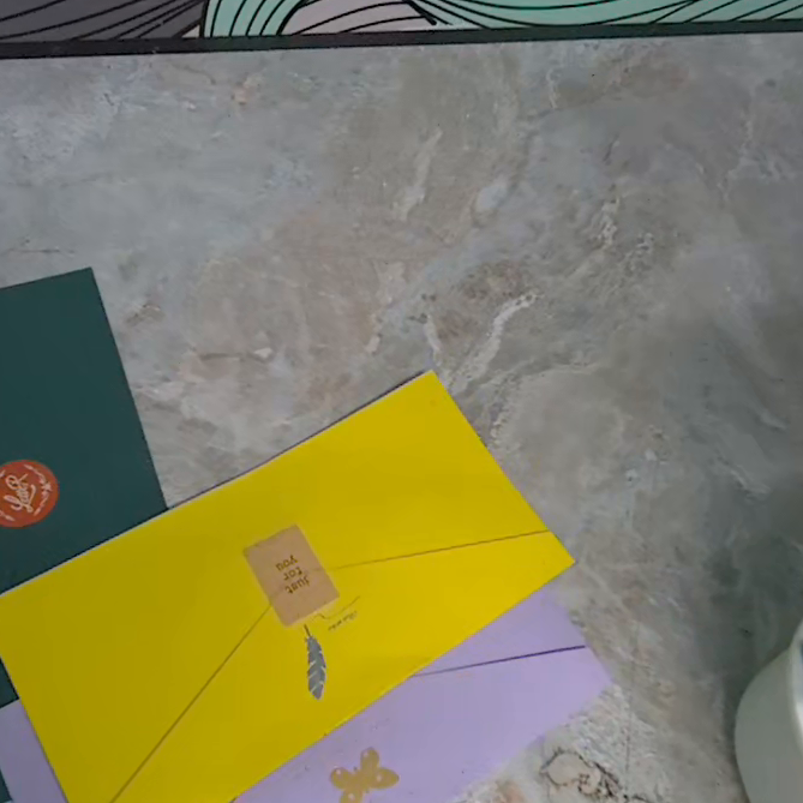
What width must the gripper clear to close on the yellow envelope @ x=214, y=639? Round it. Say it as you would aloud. Eleven centimetres
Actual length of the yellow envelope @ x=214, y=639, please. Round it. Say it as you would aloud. Twenty-two centimetres
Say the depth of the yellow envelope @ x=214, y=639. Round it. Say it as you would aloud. Thirty-two centimetres
